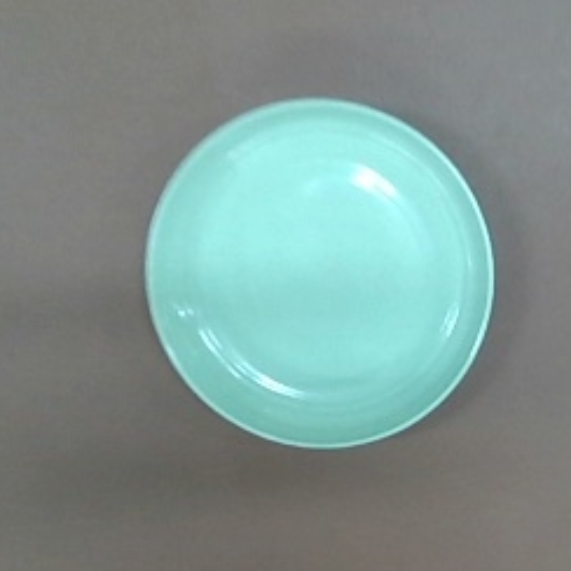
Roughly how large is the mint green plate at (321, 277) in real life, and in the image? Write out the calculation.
True size ~ 19.8 cm
Edge pixels: (148, 242), (491, 304)
Size in pixels = sqrt((491 - 148)**2 + (304 - 242)**2) = 349 px
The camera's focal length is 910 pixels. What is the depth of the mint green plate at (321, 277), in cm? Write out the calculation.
Depth = focal length * true size / size in pixels = 910 * 19.8 / 349 = 51.6 cm
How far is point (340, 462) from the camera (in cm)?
56.7
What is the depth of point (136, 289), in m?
0.547
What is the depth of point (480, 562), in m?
0.579
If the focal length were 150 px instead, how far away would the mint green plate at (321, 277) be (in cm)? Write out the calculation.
Depth = focal length * true size / size in pixels = 150 * 19.8 / 349 = 8.5 cm
